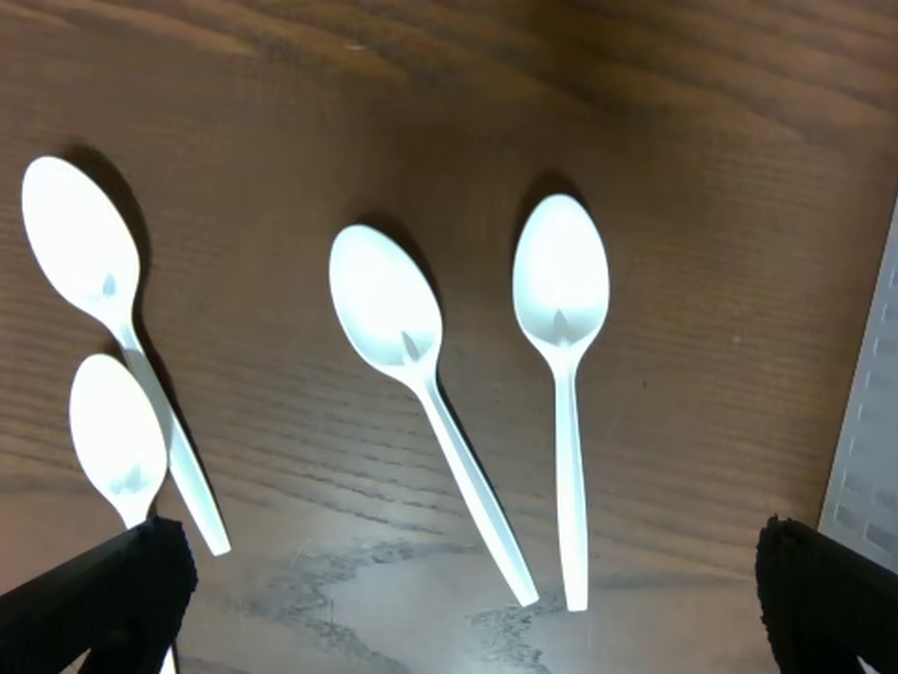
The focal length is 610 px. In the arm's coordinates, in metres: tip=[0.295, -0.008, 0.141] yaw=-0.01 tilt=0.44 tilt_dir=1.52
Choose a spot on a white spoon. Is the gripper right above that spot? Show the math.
White spoon: at (81, 242)
Going straight down, the gripper lands at: (456, 414)
Offset right in the image: about -0.147 m
Offset up in the image: about 0.068 m
Image right, in the arm's axes = (cos(yaw), sin(yaw)) = (cos(-0.01), sin(-0.01)) = (1.000, -0.010)
Image up, in the arm's axes = (-sin(yaw), cos(yaw)) = (0.010, 1.000)
Move = offset right * image right + offset up * image up = -0.147 * (1.000, -0.010) + 0.068 * (0.010, 1.000) = (-0.146, 0.069) m
Goal = tip + move = (0.295, -0.008) + (-0.146, 0.069) = (0.149, 0.061) m
Distance to move = sqrt((-0.146)^2 + 0.069^2) = 0.161 m
Lined up (within 0.02 m)? 0.161 >= 0.02, so no
